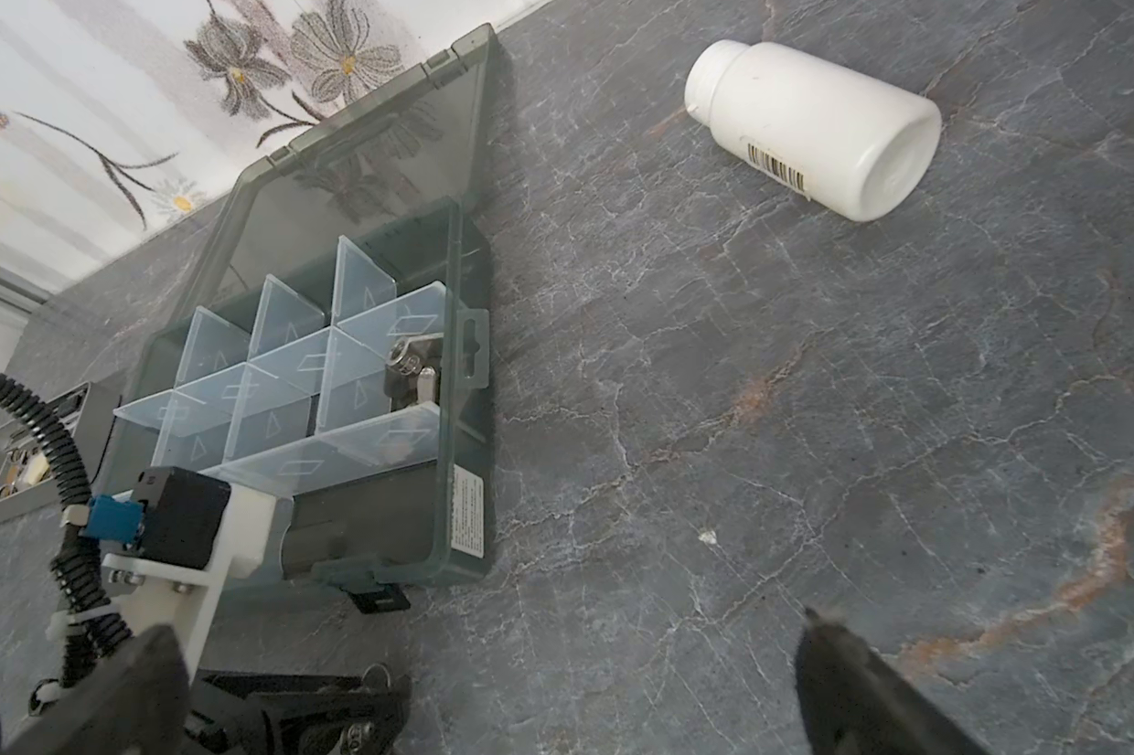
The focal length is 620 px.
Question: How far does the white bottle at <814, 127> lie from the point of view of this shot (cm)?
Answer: 25.4

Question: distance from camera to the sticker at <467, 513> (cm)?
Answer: 28.5

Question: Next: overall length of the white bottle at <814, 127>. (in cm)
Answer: 11.0

